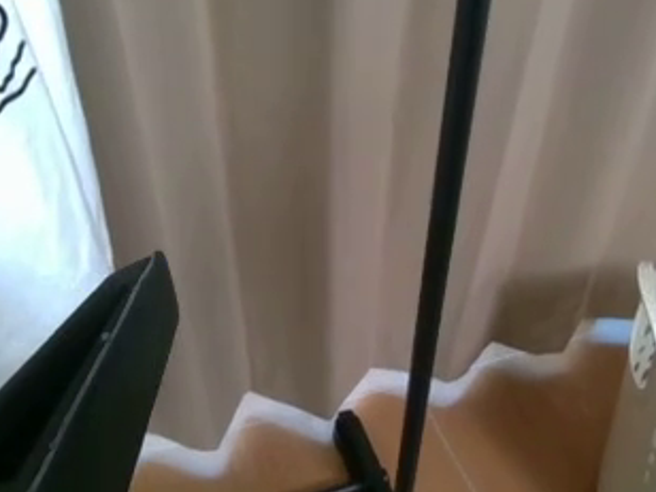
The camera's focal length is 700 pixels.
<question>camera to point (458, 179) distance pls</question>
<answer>About 0.565 m</answer>
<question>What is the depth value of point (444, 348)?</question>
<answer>About 1.059 m</answer>
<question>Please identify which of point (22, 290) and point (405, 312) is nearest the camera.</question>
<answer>Point (22, 290)</answer>
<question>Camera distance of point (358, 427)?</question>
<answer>About 1.030 m</answer>
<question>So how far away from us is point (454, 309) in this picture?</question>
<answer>About 1.010 m</answer>
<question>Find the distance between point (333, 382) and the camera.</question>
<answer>About 1.009 m</answer>
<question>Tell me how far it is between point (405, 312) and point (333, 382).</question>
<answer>About 0.150 m</answer>
